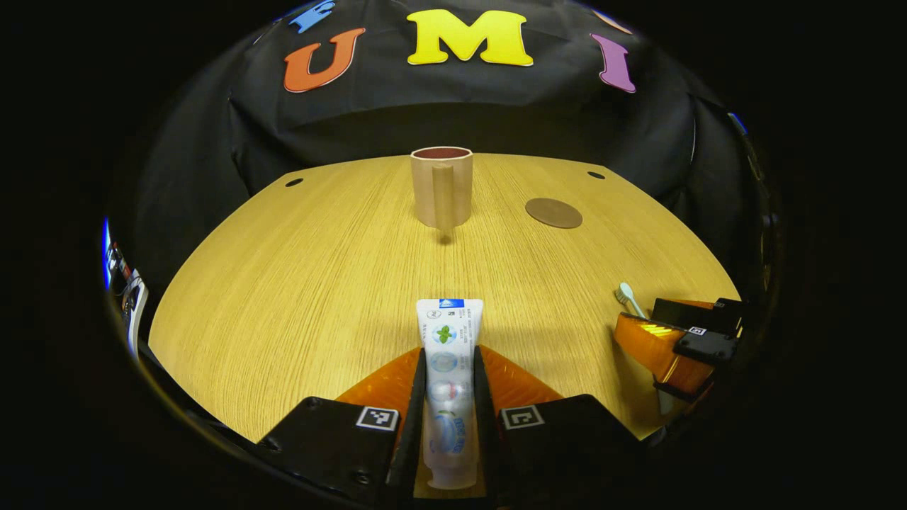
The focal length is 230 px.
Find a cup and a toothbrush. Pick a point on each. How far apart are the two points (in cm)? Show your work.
Cup: pixel (442, 163), depth ≈ 21.8 cm
Toothbrush: pixel (625, 292), depth ≈ 17.6 cm
Offset in the image plane ≈ 23.8 cm
Depth offset = 21.8 − 17.6 = 4.2 cm
Straight-line distance = √(offset in the image plane² + depth offset²) = √(23.8² + 4.2²) = 24.2 cm
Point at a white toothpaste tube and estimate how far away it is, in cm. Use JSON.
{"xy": [448, 316], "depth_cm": 13.9}
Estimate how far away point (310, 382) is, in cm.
12.8
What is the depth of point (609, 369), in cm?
13.3
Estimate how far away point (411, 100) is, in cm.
45.1
